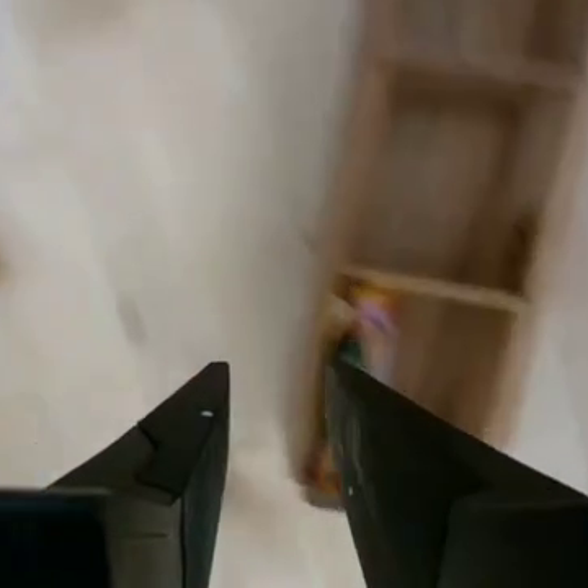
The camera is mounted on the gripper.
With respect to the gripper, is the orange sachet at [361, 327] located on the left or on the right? right
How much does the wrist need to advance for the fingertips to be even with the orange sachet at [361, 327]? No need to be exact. 3 inches
